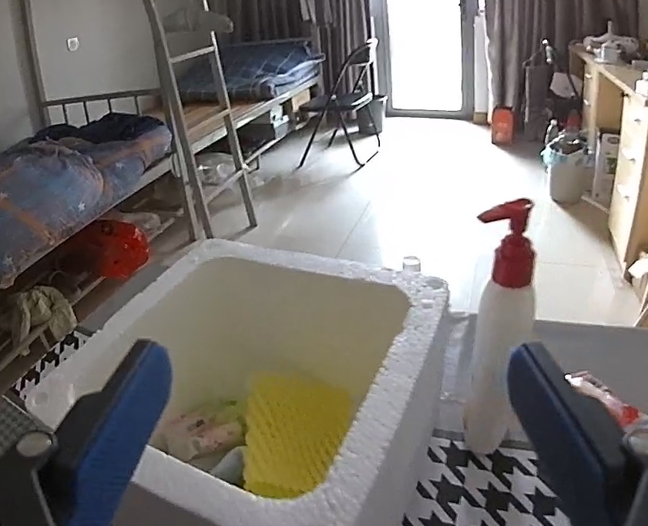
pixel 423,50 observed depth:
343 cm
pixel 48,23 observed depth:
208 cm
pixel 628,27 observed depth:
257 cm
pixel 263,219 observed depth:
237 cm
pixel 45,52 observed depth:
212 cm
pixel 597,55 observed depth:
207 cm
